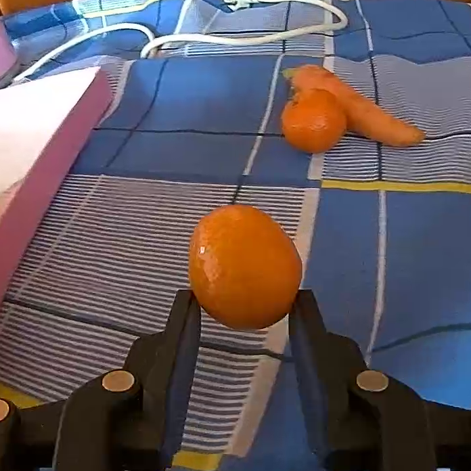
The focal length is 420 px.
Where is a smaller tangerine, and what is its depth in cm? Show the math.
Position in the image: (314, 116)
Edges: (295, 147), (332, 94)
Size in pixels = √((332 − 295)² + (147 − 94)²) = 65 px
Real size ≈ 3.8 cm
Distance = focal length × real size / size in pixels = 420 × 3.8 / 65 = 24.6 cm
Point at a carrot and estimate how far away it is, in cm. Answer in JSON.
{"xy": [367, 119], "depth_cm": 24.1}
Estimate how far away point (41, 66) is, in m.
0.44
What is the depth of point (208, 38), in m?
0.33
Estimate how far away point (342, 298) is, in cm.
16.7
